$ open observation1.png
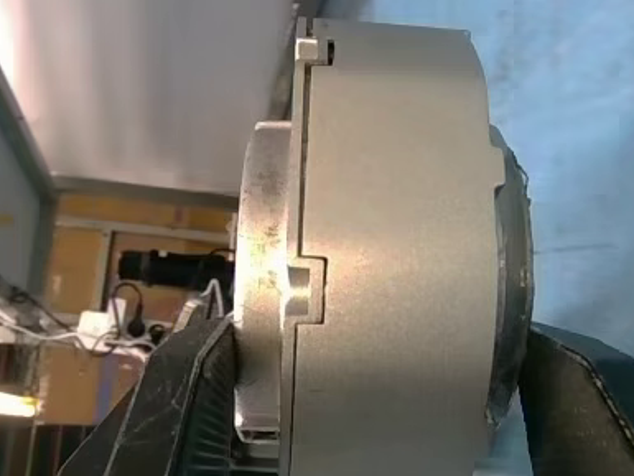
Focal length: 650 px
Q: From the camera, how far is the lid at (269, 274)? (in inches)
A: ~3.8 in
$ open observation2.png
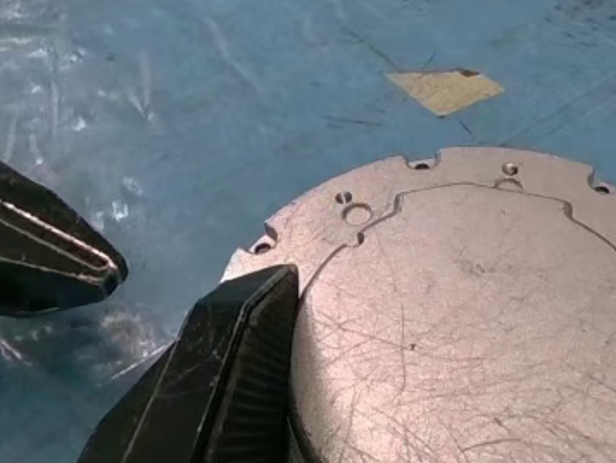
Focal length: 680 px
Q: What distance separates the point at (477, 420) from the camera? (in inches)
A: ~3.4 in
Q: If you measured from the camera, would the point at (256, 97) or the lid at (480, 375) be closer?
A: the lid at (480, 375)
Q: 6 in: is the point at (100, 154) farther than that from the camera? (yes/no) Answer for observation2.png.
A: yes
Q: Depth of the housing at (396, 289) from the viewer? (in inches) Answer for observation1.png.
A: ~3.3 in
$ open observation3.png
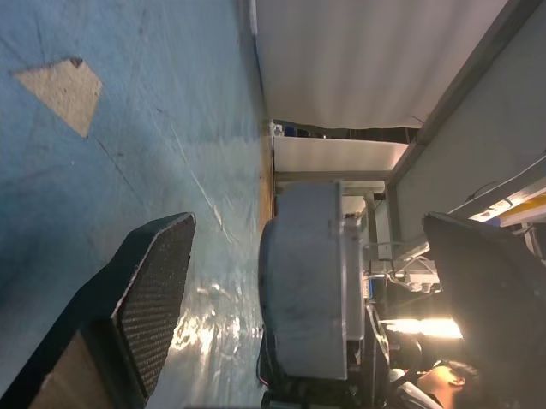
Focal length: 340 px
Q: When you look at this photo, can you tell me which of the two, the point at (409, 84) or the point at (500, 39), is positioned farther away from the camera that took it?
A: the point at (409, 84)
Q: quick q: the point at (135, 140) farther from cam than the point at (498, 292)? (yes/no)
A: yes
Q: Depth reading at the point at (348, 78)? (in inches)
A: ~32.2 in
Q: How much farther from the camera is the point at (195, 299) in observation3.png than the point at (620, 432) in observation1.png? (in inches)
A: 6.3 in
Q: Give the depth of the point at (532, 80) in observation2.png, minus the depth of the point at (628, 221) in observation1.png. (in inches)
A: 1.2 in
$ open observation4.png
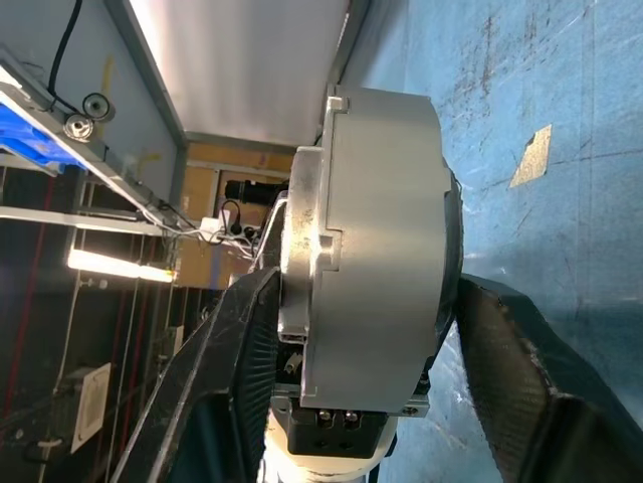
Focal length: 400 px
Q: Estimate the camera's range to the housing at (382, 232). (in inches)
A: ~3.3 in
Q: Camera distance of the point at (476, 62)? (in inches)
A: ~10.7 in
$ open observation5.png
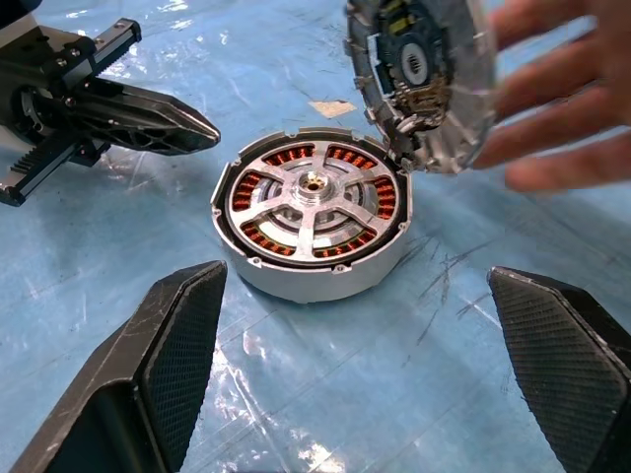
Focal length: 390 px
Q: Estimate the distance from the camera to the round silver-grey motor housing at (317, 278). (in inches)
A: ~6.3 in
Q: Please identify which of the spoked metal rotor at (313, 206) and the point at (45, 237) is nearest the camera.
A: the spoked metal rotor at (313, 206)
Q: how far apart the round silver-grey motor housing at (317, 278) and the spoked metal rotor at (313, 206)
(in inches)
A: ~1.5 in
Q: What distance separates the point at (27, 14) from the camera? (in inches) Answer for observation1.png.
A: ~35.3 in
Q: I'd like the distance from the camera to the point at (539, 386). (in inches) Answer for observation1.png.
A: ~3.6 in
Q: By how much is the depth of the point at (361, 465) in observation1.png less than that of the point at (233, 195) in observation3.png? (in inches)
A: 12.2 in
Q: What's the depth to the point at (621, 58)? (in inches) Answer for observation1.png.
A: ~7.5 in
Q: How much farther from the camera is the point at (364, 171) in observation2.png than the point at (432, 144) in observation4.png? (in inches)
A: 1.3 in
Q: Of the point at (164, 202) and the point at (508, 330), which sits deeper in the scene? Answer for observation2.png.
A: the point at (164, 202)
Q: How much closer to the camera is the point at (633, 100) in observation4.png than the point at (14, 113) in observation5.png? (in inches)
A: 1.5 in
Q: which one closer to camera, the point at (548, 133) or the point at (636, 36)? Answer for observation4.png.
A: the point at (636, 36)
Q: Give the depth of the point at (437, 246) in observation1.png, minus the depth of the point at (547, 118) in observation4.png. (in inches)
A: -4.1 in
